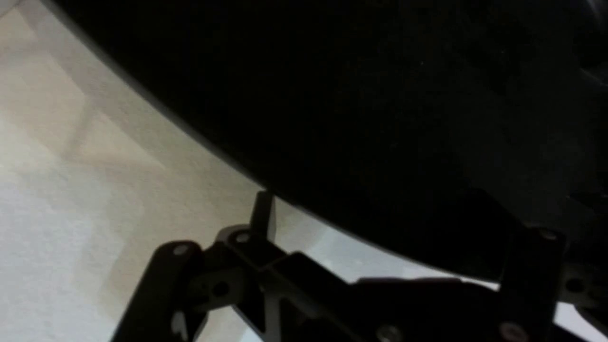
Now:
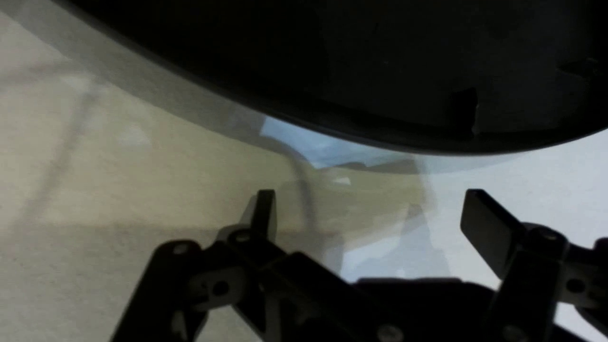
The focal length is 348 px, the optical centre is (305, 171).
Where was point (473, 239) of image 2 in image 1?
moved
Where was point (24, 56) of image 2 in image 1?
[27, 67]
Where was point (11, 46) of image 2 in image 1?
[19, 55]
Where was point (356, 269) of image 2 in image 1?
hidden
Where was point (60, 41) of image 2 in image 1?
[61, 62]
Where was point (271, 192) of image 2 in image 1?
on the gripper
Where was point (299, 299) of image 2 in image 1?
on the gripper
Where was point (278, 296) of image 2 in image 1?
on the gripper
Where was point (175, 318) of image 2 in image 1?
on the gripper
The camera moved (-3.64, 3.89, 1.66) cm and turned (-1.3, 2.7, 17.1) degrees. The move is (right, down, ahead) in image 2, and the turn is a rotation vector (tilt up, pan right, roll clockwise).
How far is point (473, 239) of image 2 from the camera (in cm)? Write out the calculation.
Match in image 1: it moved, so can't triangulate
Depth by eye ≈ 15.2 cm
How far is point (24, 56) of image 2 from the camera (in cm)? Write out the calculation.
Match in image 1: (27, 67)
Lens distortion: small
Corrected for the turn = (27, 67) rotated by (1.3, -2.7, -17.1) degrees = (-23, 147)
Disparity in y = 147 - 56 = 91 px
Pixels from centre = 147 - 171 = -24 px
Depth = (focal length · move down - pixels from centre · move ahead) / disparity = (348 · 3.89 - (-24) · 1.66) / 91 = (1353.72 - (-39.84)) / 91 = 1393.56 / 91 = 15.3 cm
